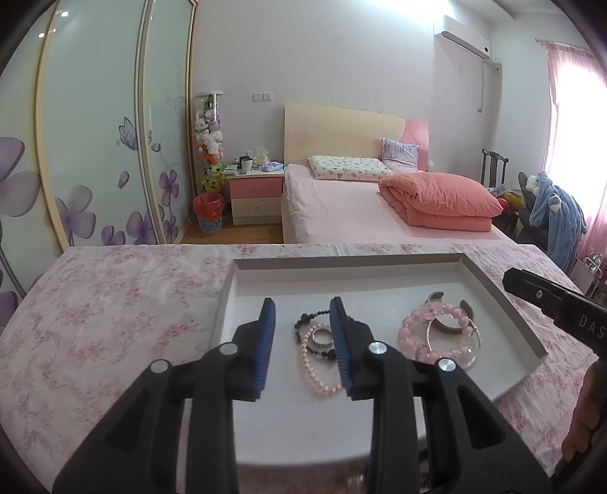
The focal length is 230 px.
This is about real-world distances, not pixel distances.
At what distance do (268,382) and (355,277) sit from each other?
0.527 ft

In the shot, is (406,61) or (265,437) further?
(406,61)

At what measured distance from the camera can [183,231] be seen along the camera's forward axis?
180.8 cm

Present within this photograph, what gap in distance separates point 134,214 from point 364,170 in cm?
161.9

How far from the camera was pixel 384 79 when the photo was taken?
1.723 meters

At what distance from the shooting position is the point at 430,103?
1.855 metres

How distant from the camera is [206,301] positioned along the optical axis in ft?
0.790

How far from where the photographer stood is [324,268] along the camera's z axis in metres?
0.270

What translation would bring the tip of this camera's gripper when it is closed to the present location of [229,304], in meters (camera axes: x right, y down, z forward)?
(-0.073, 0.022, 0.090)

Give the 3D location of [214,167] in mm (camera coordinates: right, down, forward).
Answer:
(-758, -690, 1817)

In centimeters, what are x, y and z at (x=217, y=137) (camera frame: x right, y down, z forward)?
(-71.6, -93.0, 171.7)

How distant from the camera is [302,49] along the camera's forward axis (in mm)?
1526

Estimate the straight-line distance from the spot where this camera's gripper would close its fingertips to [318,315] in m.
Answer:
0.106

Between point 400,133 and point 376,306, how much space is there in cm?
226.2

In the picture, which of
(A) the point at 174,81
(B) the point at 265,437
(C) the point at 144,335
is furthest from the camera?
(A) the point at 174,81

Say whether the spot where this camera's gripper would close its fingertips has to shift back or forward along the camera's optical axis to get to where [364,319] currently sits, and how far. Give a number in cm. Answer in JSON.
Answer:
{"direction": "forward", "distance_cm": 9.7}

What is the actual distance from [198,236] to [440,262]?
1840mm

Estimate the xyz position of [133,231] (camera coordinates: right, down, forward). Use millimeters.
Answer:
(-963, -91, 1075)

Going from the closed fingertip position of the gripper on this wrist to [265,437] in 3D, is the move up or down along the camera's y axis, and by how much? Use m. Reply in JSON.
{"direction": "down", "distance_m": 0.100}

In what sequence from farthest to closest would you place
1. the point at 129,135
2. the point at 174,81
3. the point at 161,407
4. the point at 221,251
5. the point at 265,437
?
1. the point at 174,81
2. the point at 129,135
3. the point at 221,251
4. the point at 265,437
5. the point at 161,407

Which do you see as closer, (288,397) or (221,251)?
(288,397)

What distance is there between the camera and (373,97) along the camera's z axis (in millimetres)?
1818

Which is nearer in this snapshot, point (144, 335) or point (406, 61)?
point (144, 335)

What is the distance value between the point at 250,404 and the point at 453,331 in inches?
8.28

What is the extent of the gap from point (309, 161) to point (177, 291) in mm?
1846

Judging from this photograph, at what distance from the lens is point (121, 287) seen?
240mm

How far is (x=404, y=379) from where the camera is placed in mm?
58
